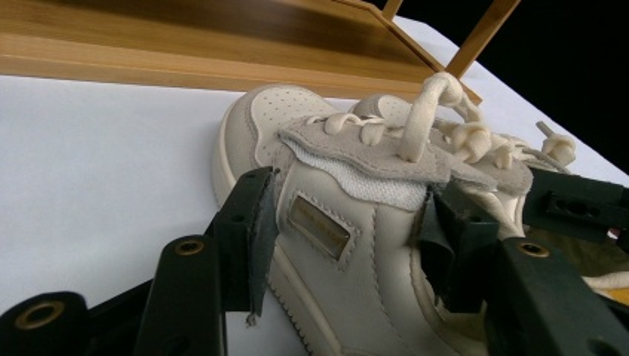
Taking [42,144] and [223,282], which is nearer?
[223,282]

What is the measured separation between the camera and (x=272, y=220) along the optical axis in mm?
93

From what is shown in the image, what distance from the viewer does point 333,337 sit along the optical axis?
87 mm

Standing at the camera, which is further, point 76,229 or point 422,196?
point 76,229

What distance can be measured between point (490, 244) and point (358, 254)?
0.03 m

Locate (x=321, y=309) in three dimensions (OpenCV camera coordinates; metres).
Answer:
(0.002, 0.037, 0.090)

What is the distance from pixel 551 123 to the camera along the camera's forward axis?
0.41 meters

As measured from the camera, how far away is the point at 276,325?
10.8 cm

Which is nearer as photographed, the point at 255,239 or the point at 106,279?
the point at 255,239

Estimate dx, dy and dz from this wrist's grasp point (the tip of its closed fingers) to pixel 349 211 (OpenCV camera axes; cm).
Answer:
(0.0, 0.1, -2.8)

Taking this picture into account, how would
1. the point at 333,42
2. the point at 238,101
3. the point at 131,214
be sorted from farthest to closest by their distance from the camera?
the point at 333,42
the point at 238,101
the point at 131,214

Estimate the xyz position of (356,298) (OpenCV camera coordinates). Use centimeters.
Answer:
(1.1, 3.1, 8.3)

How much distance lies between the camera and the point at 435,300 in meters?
0.08

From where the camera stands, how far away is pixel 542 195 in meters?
0.12

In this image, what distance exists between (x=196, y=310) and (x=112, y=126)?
0.13 metres

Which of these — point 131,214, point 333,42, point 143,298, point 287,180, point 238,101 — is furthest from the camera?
point 333,42

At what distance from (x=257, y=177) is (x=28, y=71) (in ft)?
0.45

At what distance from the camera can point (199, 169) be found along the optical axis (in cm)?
14.9

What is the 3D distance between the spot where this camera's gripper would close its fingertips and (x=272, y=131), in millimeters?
38

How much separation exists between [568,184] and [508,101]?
358 mm

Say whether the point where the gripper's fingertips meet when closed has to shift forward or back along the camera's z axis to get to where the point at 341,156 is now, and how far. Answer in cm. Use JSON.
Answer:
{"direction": "back", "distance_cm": 2.3}

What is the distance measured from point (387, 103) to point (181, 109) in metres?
0.12

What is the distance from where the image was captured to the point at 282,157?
0.10 m

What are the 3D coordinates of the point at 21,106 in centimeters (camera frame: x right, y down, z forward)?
(-12.5, -3.1, 13.6)

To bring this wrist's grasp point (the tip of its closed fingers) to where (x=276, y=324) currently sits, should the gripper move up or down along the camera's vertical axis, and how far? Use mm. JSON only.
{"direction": "down", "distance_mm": 42}

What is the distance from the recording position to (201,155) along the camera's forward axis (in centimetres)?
15.6

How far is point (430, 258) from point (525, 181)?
2.08 inches
